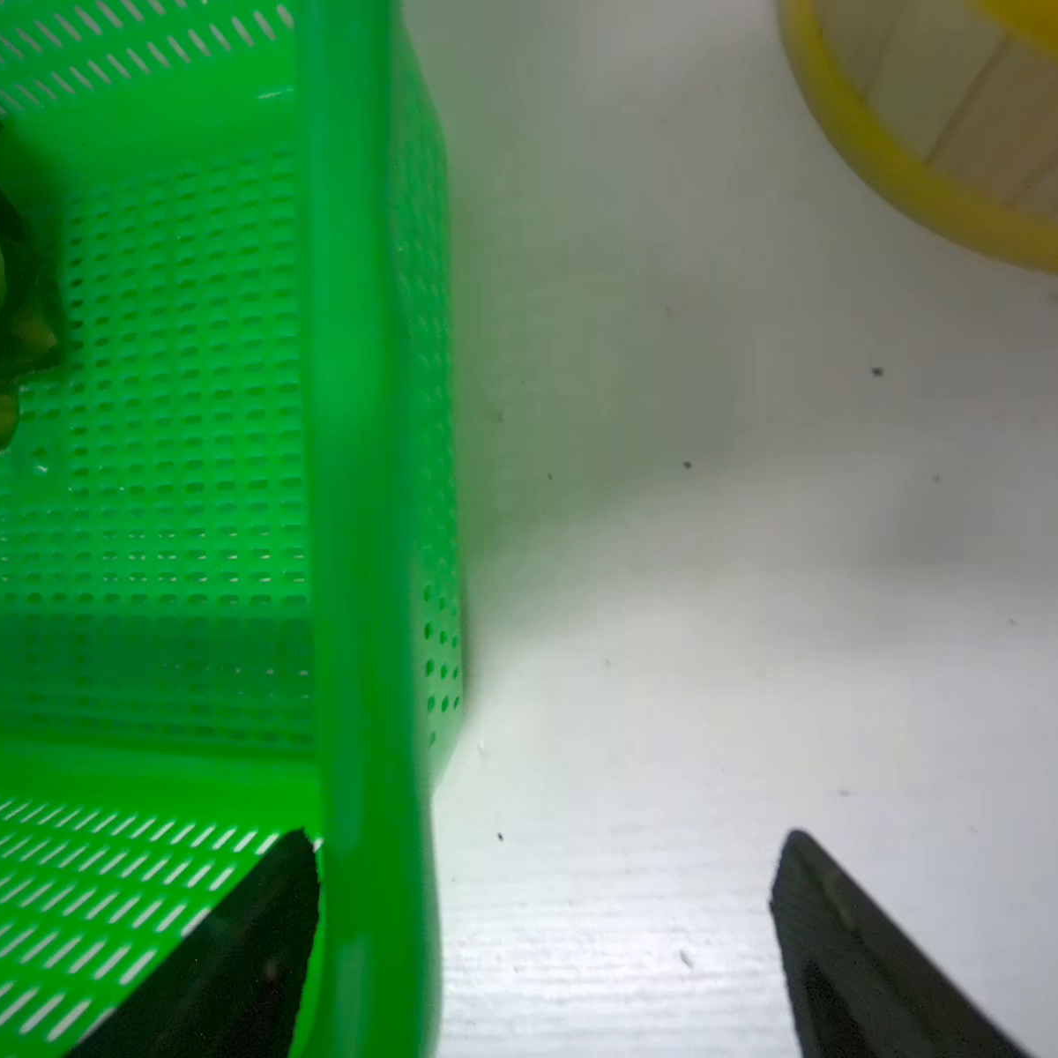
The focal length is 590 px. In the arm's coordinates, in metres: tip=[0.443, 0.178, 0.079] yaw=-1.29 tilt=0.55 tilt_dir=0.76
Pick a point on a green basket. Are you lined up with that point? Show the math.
Green basket: at (108, 655)
Going straight down, the gripper lands at: (614, 731)
Error right in the image ≈ -0.163 m
Error up in the image ≈ 0.012 m
Image right, in the arm's axes = (cos(yaw), sin(yaw)) = (cos(-1.29), sin(-1.29)) = (0.277, -0.961)
Image up, in the arm's axes = (-sin(yaw), cos(yaw)) = (0.961, 0.277)
Move = error right * image right + error up * image up = -0.163 * (0.277, -0.961) + 0.012 * (0.961, 0.277) = (-0.034, 0.160) m
New position = tip + move = (0.443, 0.178) + (-0.034, 0.160) = (0.409, 0.338) m
Length of the move = sqrt((-0.034)^2 + 0.160^2) = 0.164 m
Lined up (within 0.02 m)? 0.164 >= 0.02, so no
